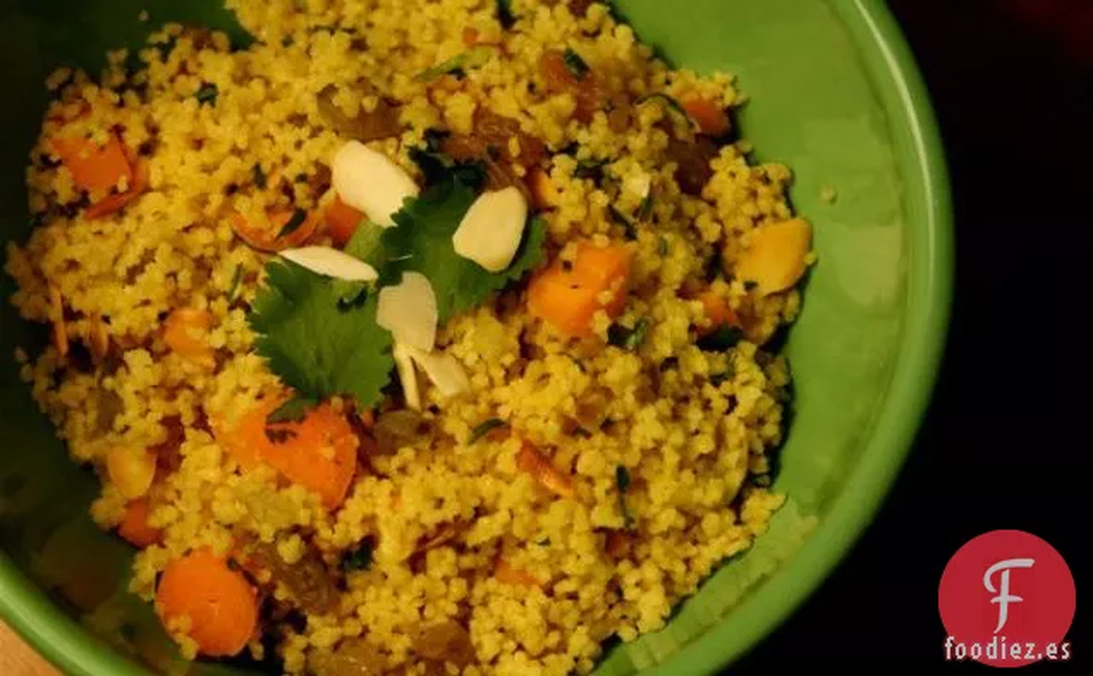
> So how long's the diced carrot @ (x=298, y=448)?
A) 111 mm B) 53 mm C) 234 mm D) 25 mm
D)
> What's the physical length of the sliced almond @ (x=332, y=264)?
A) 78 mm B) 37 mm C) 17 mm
C)
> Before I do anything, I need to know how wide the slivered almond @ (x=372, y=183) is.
11 mm.
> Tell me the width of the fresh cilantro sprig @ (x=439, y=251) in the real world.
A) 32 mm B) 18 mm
A)
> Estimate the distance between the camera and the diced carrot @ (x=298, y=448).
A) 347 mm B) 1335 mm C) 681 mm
A)
